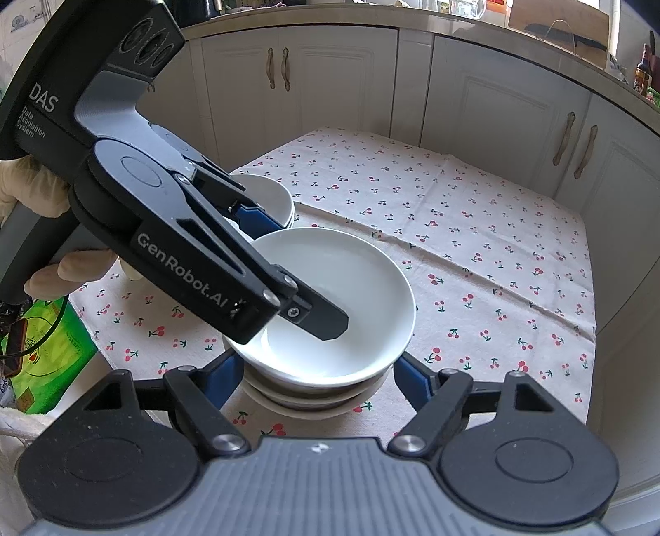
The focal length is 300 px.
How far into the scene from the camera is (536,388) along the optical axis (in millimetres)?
70

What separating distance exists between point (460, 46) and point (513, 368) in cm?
66.8

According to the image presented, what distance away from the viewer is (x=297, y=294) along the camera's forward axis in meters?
0.128

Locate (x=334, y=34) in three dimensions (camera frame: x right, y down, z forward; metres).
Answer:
(0.038, -0.649, 0.615)

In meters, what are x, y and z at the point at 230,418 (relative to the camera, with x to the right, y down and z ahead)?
(-0.068, 0.104, 0.213)

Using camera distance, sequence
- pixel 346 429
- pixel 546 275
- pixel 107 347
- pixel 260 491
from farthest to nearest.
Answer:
pixel 546 275
pixel 107 347
pixel 346 429
pixel 260 491

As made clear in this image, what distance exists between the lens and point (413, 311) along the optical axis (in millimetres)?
146

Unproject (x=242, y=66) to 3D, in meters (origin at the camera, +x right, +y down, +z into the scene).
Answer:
(-0.259, -0.723, 0.825)

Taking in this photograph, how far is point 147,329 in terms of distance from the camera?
0.269m

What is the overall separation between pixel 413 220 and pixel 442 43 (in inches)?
19.77

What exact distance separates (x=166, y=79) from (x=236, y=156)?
54.8 centimetres

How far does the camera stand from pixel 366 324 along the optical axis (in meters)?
0.173

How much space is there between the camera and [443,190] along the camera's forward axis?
16.88 inches

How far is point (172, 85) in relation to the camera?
1.048 metres

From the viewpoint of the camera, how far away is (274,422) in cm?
21.2

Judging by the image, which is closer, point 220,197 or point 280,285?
point 280,285

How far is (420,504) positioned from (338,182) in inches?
17.45

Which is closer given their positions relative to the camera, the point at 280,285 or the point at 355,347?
the point at 280,285

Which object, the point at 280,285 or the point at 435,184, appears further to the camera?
the point at 435,184

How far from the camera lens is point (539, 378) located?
0.721 feet

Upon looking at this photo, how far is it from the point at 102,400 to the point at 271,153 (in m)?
0.528

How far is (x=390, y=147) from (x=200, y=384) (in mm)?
552

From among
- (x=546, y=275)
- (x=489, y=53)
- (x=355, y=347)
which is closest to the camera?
(x=355, y=347)
